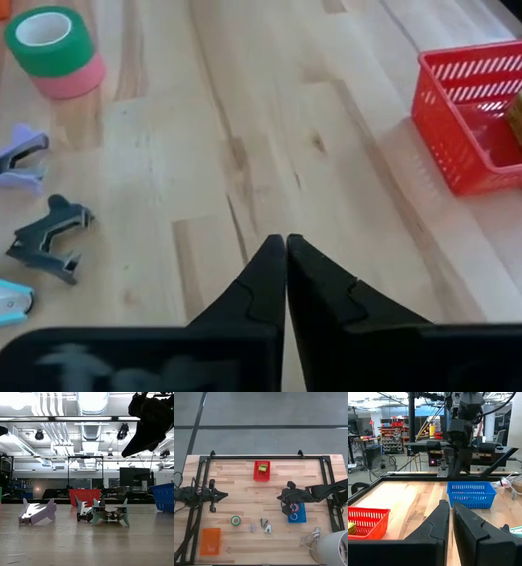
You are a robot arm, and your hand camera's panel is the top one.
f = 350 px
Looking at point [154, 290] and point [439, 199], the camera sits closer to point [154, 290].
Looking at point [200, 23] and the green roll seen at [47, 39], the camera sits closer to the green roll seen at [47, 39].
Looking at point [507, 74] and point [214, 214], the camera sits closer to point [214, 214].
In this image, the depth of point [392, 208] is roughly 26.8 cm.
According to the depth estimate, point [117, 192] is 26.6 cm from the camera.
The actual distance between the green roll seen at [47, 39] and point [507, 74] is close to 38.7 cm.
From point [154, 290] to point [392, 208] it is 18.1 cm.
